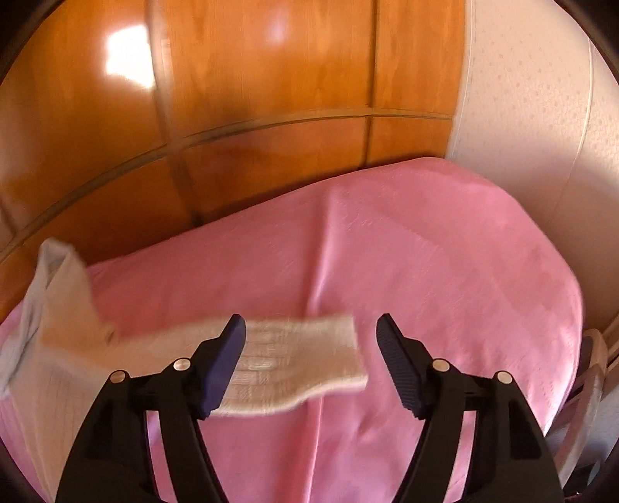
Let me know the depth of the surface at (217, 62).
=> The depth is 23.3 cm.
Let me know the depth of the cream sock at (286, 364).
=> The depth is 21.4 cm.
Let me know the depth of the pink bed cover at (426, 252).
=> The depth is 31.3 cm.
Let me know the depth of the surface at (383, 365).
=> The depth is 21.2 cm.
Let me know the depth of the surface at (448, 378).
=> The depth is 6.4 cm.
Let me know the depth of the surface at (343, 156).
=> The depth is 46.5 cm.
